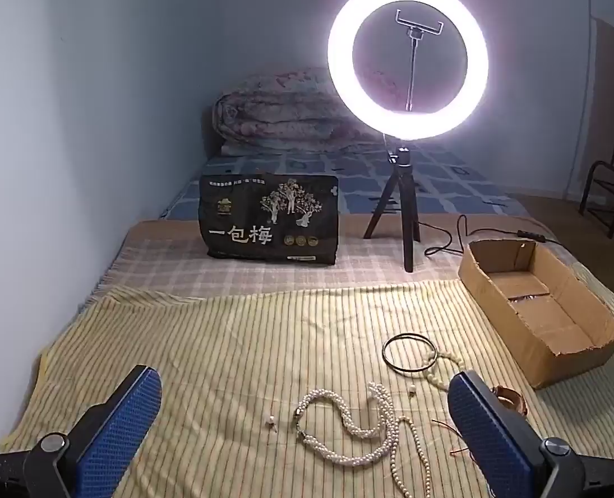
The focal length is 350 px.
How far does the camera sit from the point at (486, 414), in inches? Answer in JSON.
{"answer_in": 3}
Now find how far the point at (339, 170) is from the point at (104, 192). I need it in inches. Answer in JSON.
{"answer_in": 29}
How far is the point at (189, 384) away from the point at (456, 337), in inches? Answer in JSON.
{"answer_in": 13}
